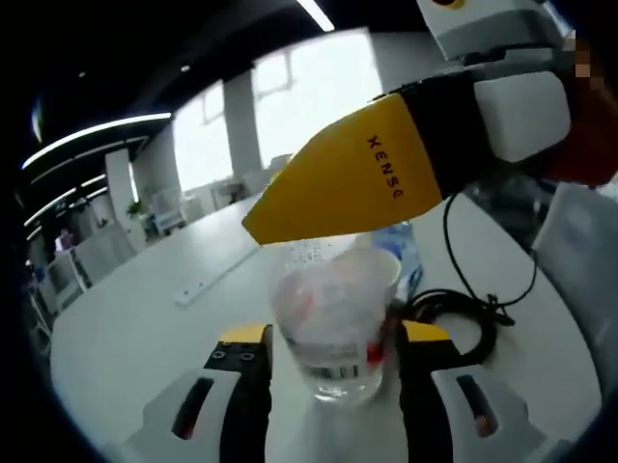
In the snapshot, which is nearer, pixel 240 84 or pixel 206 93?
pixel 240 84

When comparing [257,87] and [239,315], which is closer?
[239,315]

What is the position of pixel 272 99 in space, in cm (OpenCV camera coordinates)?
(-76.4, -188.0, 225.6)

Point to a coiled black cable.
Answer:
[463, 313]

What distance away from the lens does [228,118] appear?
2481 millimetres

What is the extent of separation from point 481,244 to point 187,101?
450.4 cm

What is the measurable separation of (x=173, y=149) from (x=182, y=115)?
774 millimetres

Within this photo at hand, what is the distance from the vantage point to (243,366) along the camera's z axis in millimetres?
67

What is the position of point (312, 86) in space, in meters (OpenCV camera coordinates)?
(-0.209, -1.903, 2.057)

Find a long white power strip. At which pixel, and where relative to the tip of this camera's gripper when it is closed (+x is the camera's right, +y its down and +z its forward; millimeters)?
(217,273), offset (-217, 20, 235)

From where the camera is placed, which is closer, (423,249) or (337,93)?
(423,249)

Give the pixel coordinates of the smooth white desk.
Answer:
[126, 338]

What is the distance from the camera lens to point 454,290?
0.688 ft

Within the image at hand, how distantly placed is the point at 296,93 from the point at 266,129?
0.661 metres

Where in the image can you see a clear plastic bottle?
(332, 324)

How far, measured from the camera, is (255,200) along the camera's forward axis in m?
1.052

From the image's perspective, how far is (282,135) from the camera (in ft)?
8.019

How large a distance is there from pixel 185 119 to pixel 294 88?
2.392 m

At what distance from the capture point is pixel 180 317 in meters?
0.238

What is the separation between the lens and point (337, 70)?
1.890 metres

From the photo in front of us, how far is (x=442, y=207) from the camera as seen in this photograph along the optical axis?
543 millimetres
